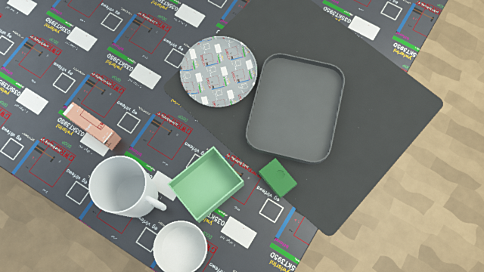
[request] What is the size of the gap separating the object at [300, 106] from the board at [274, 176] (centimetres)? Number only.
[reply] 0.8
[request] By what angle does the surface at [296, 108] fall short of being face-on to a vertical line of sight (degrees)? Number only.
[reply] 0
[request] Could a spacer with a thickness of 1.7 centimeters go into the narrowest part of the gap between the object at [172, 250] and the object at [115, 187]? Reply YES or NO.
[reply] YES
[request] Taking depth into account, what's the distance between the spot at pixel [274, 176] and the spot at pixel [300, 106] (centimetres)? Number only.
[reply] 15.8
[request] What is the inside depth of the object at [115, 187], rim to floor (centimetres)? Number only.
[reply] 12.6
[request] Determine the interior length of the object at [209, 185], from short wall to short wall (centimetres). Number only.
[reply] 10.7
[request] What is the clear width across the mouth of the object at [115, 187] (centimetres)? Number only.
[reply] 9.3
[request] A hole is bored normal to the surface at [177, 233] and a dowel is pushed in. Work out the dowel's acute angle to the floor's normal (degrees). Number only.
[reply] 1
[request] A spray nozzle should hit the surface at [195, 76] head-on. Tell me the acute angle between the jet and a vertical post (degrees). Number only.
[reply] 0
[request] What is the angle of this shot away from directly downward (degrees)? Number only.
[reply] 17
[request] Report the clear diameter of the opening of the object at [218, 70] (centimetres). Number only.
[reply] 15.4
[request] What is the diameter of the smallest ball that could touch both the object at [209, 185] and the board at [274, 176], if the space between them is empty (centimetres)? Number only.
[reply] 3.6
